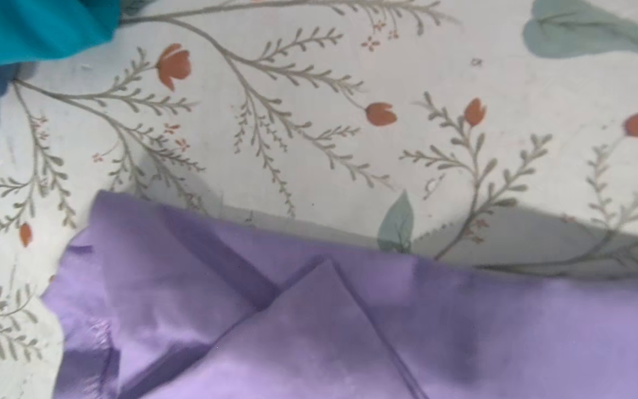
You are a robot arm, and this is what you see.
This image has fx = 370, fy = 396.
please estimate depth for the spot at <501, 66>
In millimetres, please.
The spot at <501, 66> sits about 128mm away.
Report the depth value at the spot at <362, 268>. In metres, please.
Close to 0.128m.
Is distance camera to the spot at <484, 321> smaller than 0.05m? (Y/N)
N
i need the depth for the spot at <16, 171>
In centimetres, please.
Roughly 14.8cm.
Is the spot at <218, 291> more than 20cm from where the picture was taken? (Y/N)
N
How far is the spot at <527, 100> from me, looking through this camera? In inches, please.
Maybe 5.0in.
